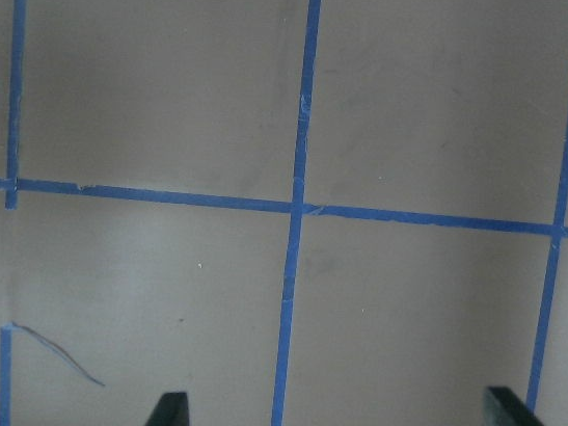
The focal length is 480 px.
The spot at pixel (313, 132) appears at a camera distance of 42.2cm.
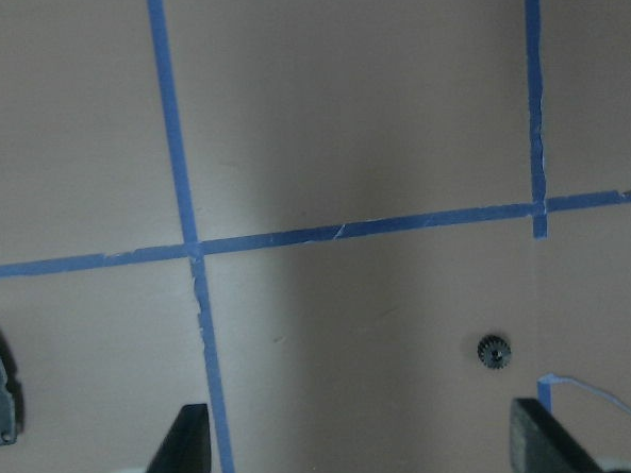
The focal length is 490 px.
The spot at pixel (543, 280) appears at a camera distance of 35.0cm.
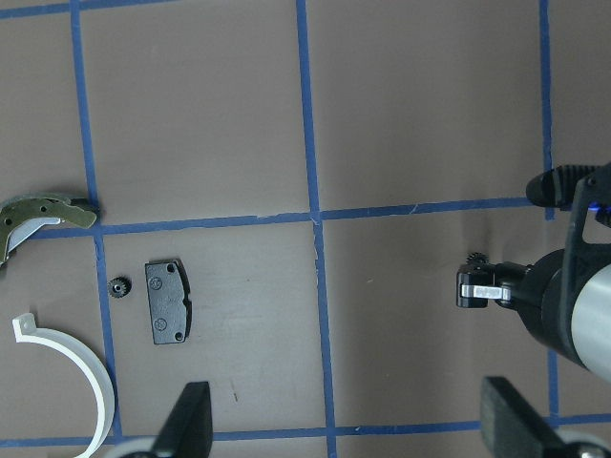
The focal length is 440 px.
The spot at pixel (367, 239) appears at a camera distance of 46.9cm.
